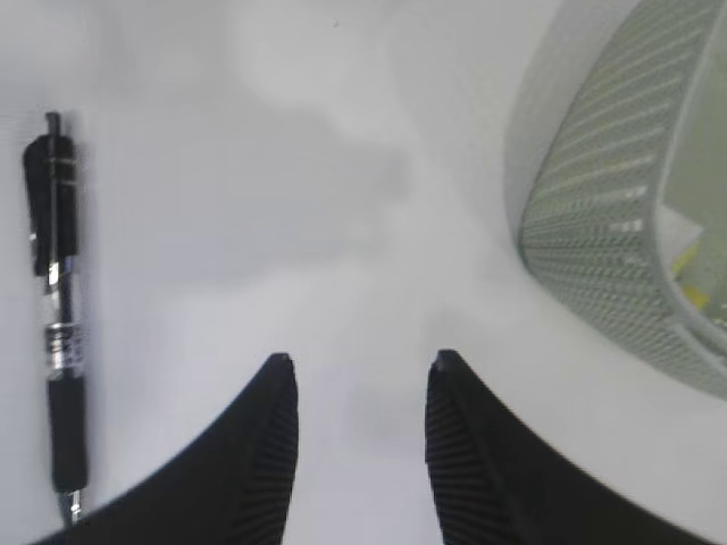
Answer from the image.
> Please determine how far apart the surface at column 283, row 231 and the surface at column 686, row 329 are. Measure in cm.
15.2
> Judging from the image, how far is the surface at column 492, row 284 from the surface at column 224, row 479? Measure in cm.
20.4
> Tell me which of the surface at column 492, row 284 and the surface at column 224, row 479 sits nearer to the lens.
surface at column 224, row 479
> What distance is the surface at column 686, row 329 from the camera at? Measure in cm.
19.3
